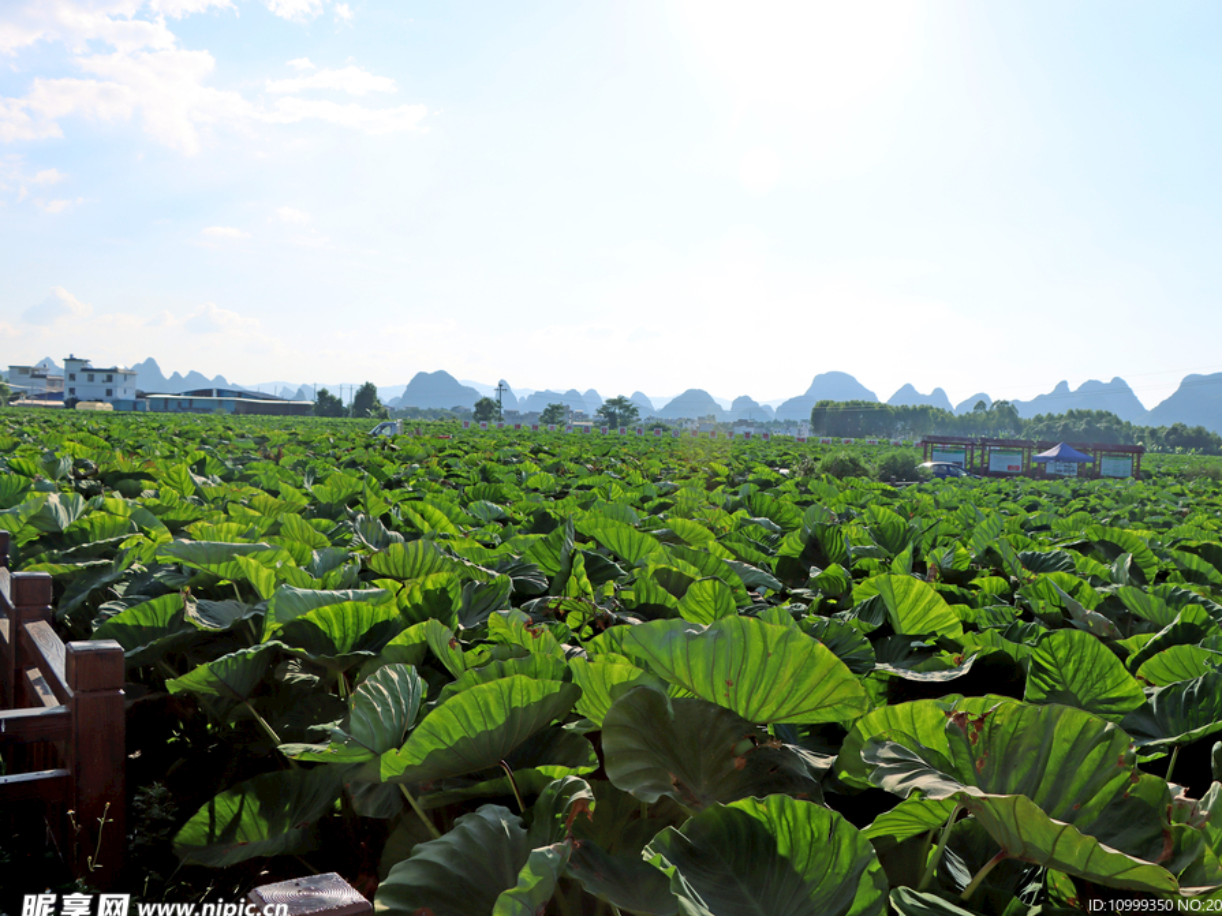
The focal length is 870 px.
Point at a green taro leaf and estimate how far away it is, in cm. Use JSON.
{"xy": [751, 668], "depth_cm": 166.1}
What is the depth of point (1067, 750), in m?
1.480
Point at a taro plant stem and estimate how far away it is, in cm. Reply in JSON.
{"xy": [940, 851], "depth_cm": 149.3}
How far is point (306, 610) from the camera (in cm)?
225.0
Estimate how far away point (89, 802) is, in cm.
245.4
